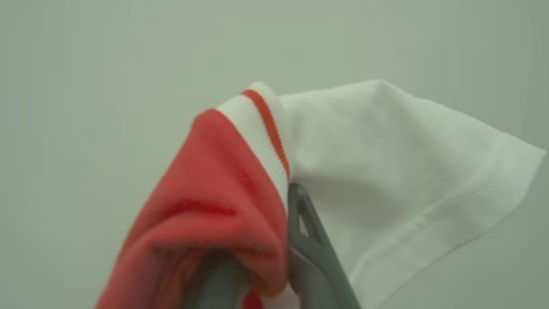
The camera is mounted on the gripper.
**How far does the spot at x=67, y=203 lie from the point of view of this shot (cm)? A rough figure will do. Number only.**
42

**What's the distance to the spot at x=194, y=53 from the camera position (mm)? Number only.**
433

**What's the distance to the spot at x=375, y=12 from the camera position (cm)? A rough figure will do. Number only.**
43

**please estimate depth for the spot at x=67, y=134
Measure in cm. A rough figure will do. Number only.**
43

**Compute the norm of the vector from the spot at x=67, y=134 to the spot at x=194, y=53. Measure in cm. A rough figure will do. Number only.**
19

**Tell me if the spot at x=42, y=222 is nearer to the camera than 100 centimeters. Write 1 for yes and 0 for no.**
1

